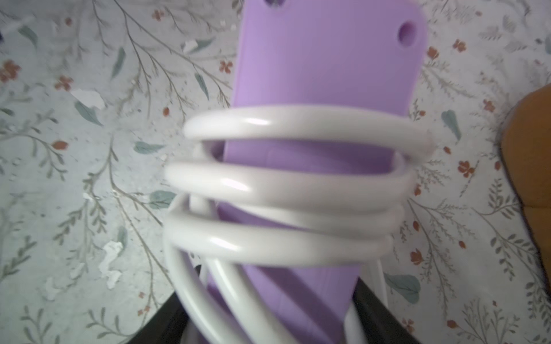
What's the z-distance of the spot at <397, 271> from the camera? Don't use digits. sixteen centimetres
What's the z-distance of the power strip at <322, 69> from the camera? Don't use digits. five centimetres
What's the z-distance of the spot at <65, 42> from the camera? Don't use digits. eighteen centimetres
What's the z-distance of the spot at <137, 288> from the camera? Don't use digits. fourteen centimetres
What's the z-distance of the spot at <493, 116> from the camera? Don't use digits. twenty-one centimetres
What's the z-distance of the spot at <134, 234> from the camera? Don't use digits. fifteen centimetres
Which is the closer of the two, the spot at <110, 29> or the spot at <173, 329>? the spot at <173, 329>
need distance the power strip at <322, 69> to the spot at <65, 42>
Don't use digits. twenty-five centimetres
